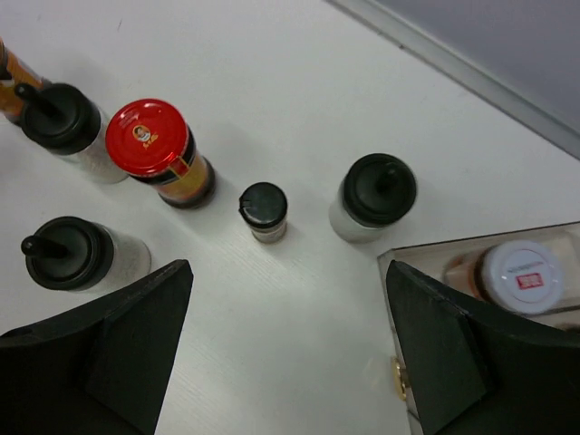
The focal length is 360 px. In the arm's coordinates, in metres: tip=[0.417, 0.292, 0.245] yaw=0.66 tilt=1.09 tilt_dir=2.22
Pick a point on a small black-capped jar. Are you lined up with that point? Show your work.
Small black-capped jar: at (264, 211)
Spot straight below the gripper: (287, 287)
Error right in the picture ≈ -0.019 m
Error up in the picture ≈ 0.058 m
Picture right, in the arm's axes = (cos(yaw), sin(yaw)) = (cos(0.66), sin(0.66)) = (0.790, 0.613)
Picture up, in the arm's axes = (-sin(yaw), cos(yaw)) = (-0.613, 0.790)
Move = error right · picture right + error up · picture up = -0.019 · (0.790, 0.613) + 0.058 · (-0.613, 0.790) = (-0.051, 0.034) m
Target = tip + move = (0.417, 0.292) + (-0.051, 0.034) = (0.366, 0.326) m
Distance to move = √((-0.051)² + 0.034²) = 0.061 m
Lined up (within 0.02 m)? 0.061 ≥ 0.02, so no
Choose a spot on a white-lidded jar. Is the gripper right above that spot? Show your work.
White-lidded jar: at (517, 276)
Spot straight below the gripper: (287, 287)
Error right in the picture ≈ 0.189 m
Error up in the picture ≈ 0.004 m
Picture right, in the arm's axes = (cos(yaw), sin(yaw)) = (cos(0.66), sin(0.66)) = (0.790, 0.613)
Picture up, in the arm's axes = (-sin(yaw), cos(yaw)) = (-0.613, 0.790)
Move = error right · picture right + error up · picture up = 0.189 · (0.790, 0.613) + 0.004 · (-0.613, 0.790) = (0.147, 0.119) m
Target = tip + move = (0.417, 0.292) + (0.147, 0.119) = (0.564, 0.411) m
Distance to move = √(0.147² + 0.119²) = 0.189 m
Lined up (within 0.02 m)? 0.189 ≥ 0.02, so no
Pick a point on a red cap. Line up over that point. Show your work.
Red cap: at (155, 149)
Spot straight below the gripper: (287, 287)
Error right in the picture ≈ -0.103 m
Error up in the picture ≈ 0.100 m
Picture right, in the arm's axes = (cos(yaw), sin(yaw)) = (cos(0.66), sin(0.66)) = (0.790, 0.613)
Picture up, in the arm's axes = (-sin(yaw), cos(yaw)) = (-0.613, 0.790)
Move = error right · picture right + error up · picture up = -0.103 · (0.790, 0.613) + 0.100 · (-0.613, 0.790) = (-0.143, 0.016) m
Target = tip + move = (0.417, 0.292) + (-0.143, 0.016) = (0.274, 0.308) m
Distance to move = √((-0.143)² + 0.016²) = 0.144 m
Lined up already (within 0.02 m)? 0.144 ≥ 0.02, so no
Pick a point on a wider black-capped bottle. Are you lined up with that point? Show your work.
Wider black-capped bottle: at (373, 194)
Spot straight below the gripper: (287, 287)
Error right in the picture ≈ 0.071 m
Error up in the picture ≈ 0.072 m
Picture right, in the arm's axes = (cos(yaw), sin(yaw)) = (cos(0.66), sin(0.66)) = (0.790, 0.613)
Picture up, in the arm's axes = (-sin(yaw), cos(yaw)) = (-0.613, 0.790)
Move = error right · picture right + error up · picture up = 0.071 · (0.790, 0.613) + 0.072 · (-0.613, 0.790) = (0.012, 0.100) m
Target = tip + move = (0.417, 0.292) + (0.012, 0.100) = (0.429, 0.392) m
Distance to move = √(0.012² + 0.100²) = 0.101 m
Lined up (within 0.02 m)? 0.101 ≥ 0.02, so no
